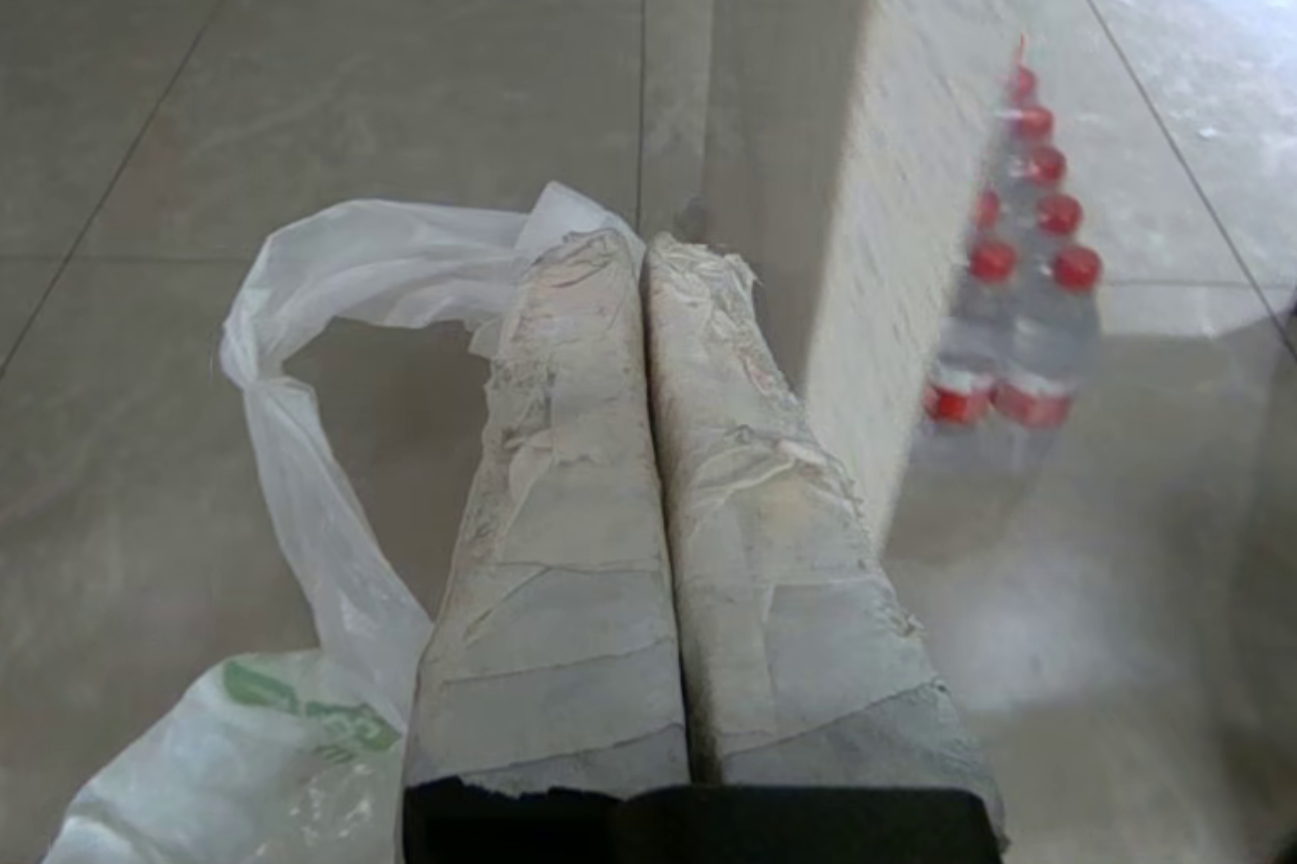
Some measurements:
Measure the width of the bottle at x=1055, y=293 from the image. My estimate is 0.061 meters.
